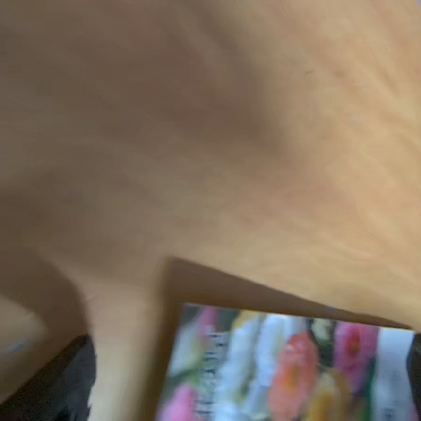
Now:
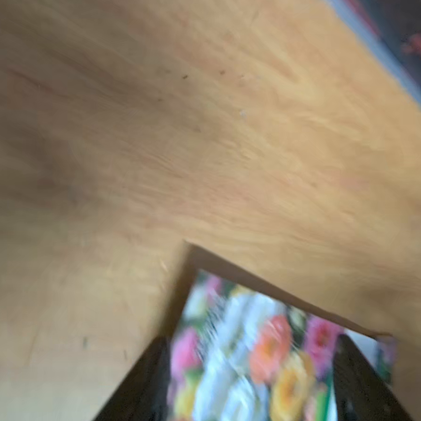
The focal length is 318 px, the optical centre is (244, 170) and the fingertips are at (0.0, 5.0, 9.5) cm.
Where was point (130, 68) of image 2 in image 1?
[265, 53]
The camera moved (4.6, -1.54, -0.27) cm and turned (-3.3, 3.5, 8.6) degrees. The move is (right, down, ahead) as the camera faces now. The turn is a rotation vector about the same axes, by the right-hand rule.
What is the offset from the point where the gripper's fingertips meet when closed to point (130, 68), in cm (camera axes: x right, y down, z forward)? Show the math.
Match in image 1: (265, 53)
Lens distortion: small
Corrected for the turn = (265, 53) rotated by (3.3, -3.5, -8.6) degrees = (226, 31)
Parallax in x = 226 - 130 = 96 px
Pixels from centre = 226 - 244 = -18 px
Depth = (focal length * move right - pixels from centre * move ahead) / parallax = (318 * 4.6 - (-18) * (-0.27)) / 96 = (1462.8 - 4.86) / 96 = 1457.94 / 96 = 15.2 cm
Right of the camera ≈ -5.5 cm
Down from the camera ≈ -4.6 cm
From the fingertips = (right, down, depth) - fingertips = (-5.5, -4.6, 15.2) - (0.0, 5.0, 9.5) = (-5.5, -9.6, 5.7) cm
Is that point where the fingertips would close? no
